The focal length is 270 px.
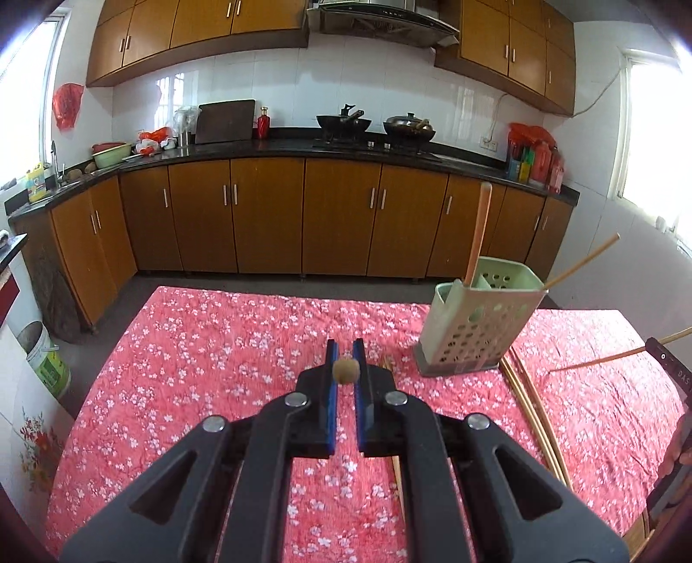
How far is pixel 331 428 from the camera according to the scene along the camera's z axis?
0.070m

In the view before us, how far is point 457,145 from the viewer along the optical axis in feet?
5.448

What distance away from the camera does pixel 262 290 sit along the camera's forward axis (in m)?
1.440

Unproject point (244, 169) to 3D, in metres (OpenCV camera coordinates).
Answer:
(-0.491, -0.554, 1.150)

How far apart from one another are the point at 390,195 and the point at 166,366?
1262 millimetres

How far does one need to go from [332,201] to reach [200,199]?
0.706m

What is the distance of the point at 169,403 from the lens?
0.750 feet

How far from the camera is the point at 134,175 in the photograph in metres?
1.050

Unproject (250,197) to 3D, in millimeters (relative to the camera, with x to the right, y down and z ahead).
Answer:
(-477, -429, 1237)

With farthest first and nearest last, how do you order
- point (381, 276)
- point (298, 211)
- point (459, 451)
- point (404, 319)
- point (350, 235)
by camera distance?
point (381, 276) > point (350, 235) > point (298, 211) > point (404, 319) > point (459, 451)

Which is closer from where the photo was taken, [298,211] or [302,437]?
[302,437]

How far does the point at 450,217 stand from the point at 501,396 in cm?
128.8

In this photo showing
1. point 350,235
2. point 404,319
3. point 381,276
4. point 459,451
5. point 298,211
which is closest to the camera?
point 459,451

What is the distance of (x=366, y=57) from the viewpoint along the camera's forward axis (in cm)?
128.9

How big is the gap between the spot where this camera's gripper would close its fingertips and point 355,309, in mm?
279

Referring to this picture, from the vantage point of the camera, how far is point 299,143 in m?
1.328

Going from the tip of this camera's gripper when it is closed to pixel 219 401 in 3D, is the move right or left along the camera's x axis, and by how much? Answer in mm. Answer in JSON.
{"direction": "left", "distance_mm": 138}

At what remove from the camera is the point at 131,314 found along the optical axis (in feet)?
3.601

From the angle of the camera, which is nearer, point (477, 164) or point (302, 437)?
point (302, 437)

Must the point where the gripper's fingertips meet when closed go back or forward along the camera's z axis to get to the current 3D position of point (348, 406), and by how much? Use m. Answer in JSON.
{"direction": "forward", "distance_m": 0.139}

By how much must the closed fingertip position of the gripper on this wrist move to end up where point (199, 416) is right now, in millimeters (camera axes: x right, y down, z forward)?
(-155, 108, 96)

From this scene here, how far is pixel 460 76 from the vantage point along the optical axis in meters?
1.360

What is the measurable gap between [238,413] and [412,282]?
1.526 metres

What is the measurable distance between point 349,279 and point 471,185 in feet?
3.001

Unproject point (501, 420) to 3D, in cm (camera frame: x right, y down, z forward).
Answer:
(19.0, 16.8, 25.2)

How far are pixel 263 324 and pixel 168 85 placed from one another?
6.792 feet
